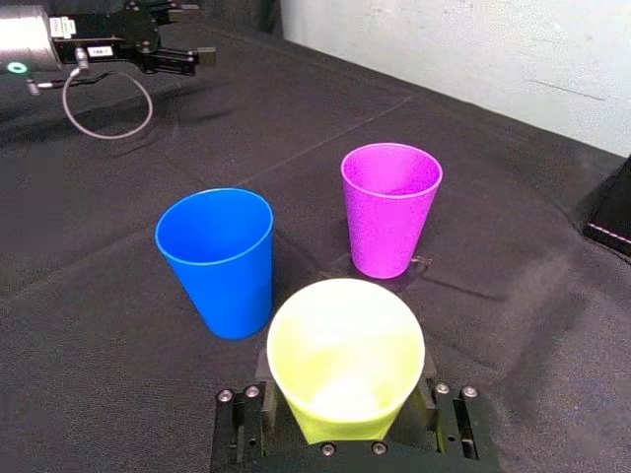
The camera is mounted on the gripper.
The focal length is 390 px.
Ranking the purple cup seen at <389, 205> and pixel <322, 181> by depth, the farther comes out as pixel <322, 181>.
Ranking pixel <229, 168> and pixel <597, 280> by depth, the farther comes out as pixel <229, 168>.
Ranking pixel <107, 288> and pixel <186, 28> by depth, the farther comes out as pixel <186, 28>.
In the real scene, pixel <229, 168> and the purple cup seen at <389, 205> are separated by 0.227 metres, point to point.
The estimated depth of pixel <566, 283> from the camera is 0.281 metres.
